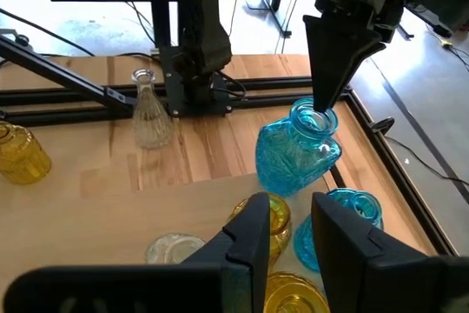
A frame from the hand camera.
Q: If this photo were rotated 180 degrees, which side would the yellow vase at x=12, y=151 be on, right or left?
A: Right
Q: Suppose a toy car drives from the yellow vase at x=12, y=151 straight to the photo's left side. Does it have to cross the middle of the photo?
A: No
